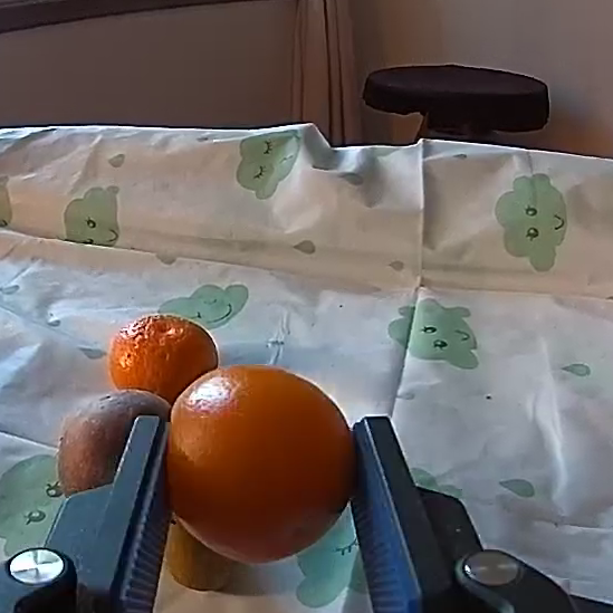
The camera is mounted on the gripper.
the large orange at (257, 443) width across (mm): 31
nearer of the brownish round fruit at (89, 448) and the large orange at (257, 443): large orange
